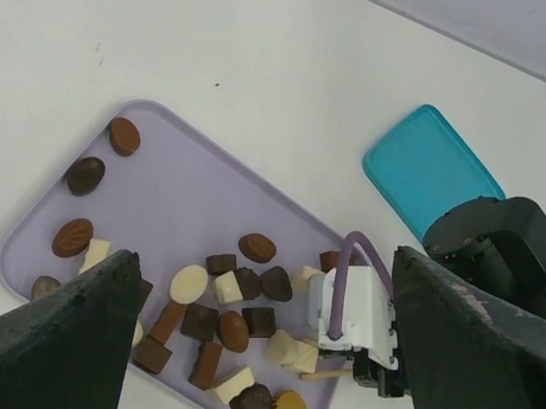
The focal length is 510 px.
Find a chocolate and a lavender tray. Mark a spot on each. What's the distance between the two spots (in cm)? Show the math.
Chocolate: at (83, 176), depth ~ 41.9 cm
Lavender tray: at (177, 199), depth ~ 47.4 cm
Gap across the image ~ 7.0 cm
Depth gap = 47.4 - 41.9 = 5.5 cm
Total distance = sqrt(gap across the image**2 + depth gap**2) = sqrt(7.0**2 + 5.5**2) = 8.9 cm
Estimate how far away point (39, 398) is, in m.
0.082
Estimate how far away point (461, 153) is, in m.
0.712
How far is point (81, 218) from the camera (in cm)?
42.3
